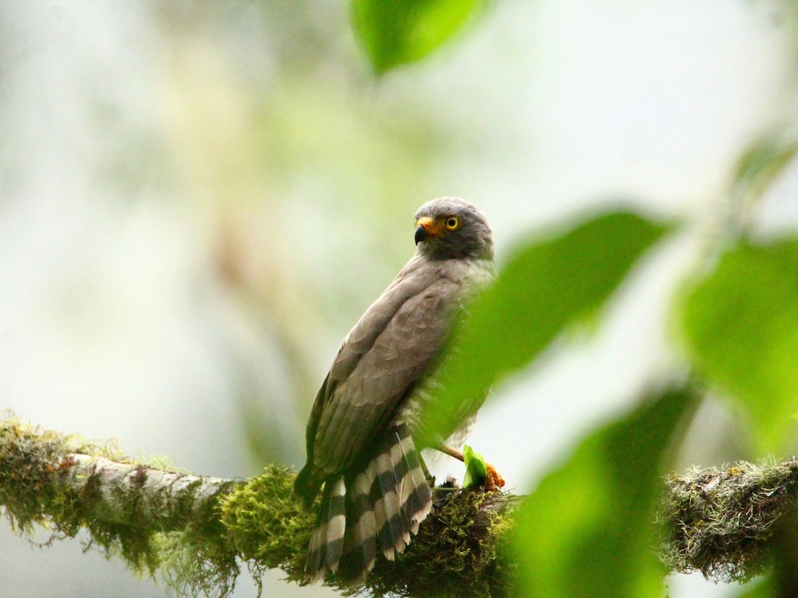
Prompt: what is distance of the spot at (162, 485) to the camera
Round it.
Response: Roughly 113 centimetres.

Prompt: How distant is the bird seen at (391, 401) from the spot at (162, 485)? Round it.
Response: Roughly 23 centimetres.

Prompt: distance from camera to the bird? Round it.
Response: Roughly 109 centimetres.

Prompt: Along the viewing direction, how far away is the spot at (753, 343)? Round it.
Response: Roughly 44 centimetres.

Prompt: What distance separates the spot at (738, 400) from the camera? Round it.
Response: Roughly 45 centimetres.

